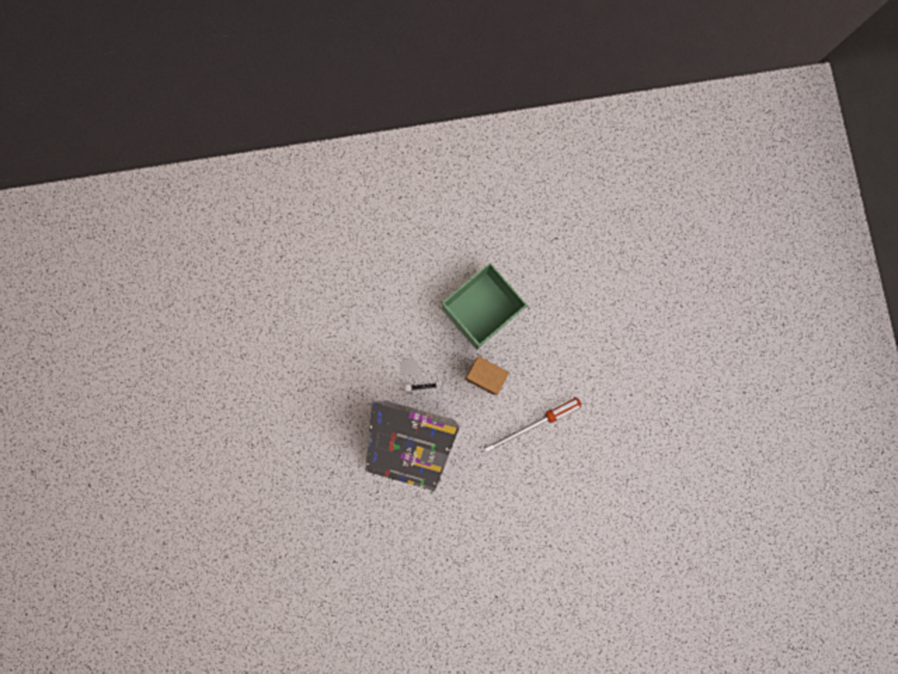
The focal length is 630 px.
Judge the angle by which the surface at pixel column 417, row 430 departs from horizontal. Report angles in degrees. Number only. 62
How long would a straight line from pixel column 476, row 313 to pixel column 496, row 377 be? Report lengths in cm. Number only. 10.4
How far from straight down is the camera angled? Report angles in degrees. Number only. 6
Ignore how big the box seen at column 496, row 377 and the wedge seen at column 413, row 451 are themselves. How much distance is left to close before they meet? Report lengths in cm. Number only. 4.8
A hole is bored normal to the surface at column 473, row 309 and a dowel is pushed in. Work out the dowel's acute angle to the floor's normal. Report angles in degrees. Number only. 0
